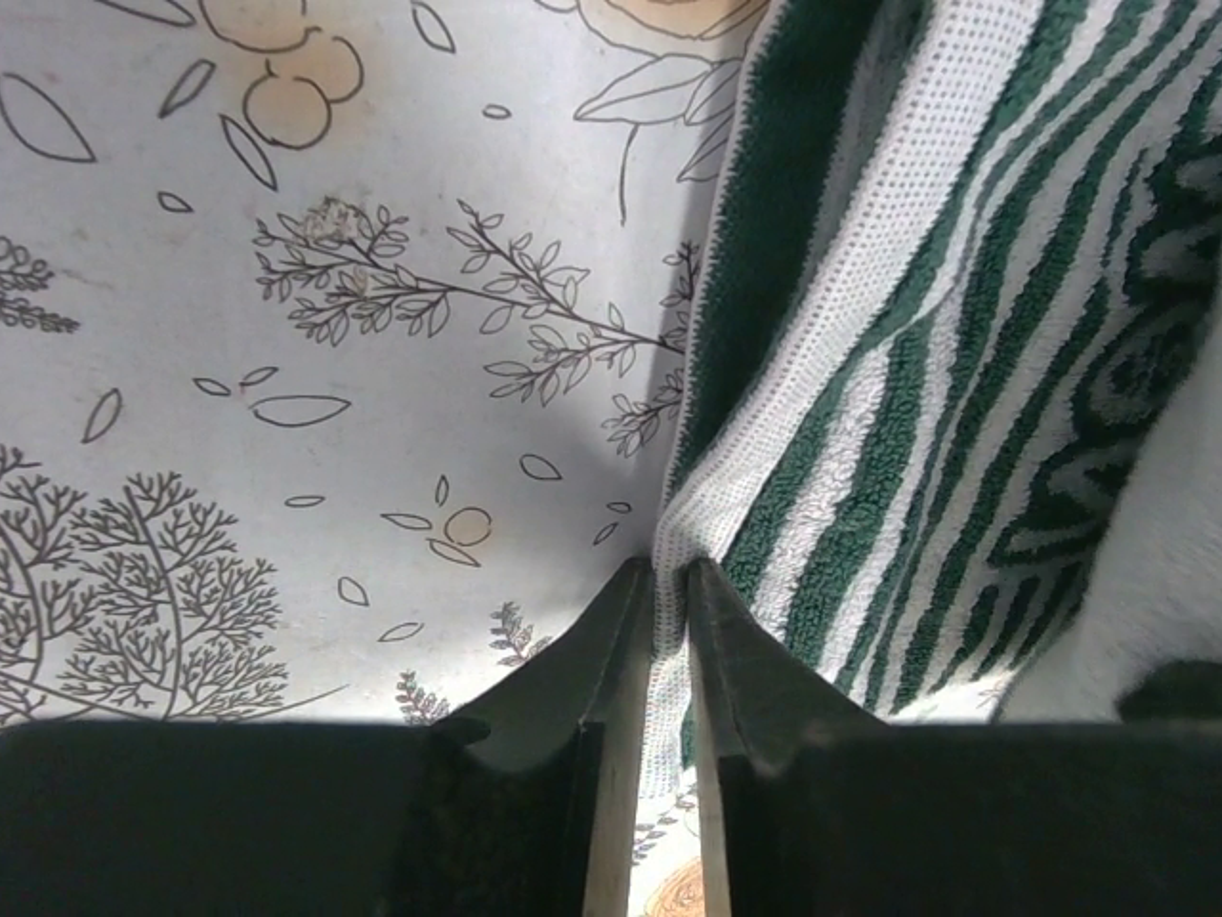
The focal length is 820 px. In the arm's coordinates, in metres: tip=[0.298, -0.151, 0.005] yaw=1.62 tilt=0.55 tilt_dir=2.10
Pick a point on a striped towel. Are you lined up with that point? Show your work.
Striped towel: pixel (972, 211)
Going straight down, the gripper lands at: (667, 574)
Gap right in the picture ≈ 0.053 m
Gap up in the picture ≈ 0.059 m
Picture right, in the arm's axes = (cos(yaw), sin(yaw)) = (cos(1.62), sin(1.62)) = (-0.049, 0.999)
Picture up, in the arm's axes = (-sin(yaw), cos(yaw)) = (-0.999, -0.049)
Move = gap right × picture right + gap up × picture up = 0.053 × (-0.049, 0.999) + 0.059 × (-0.999, -0.049) = (-0.062, 0.050) m
Target = tip + move = (0.298, -0.151) + (-0.062, 0.050) = (0.236, -0.101) m
Length of the move = √((-0.062)² + 0.050²) = 0.080 m
Lined up (within 0.02 m)? 0.080 ≥ 0.02, so no
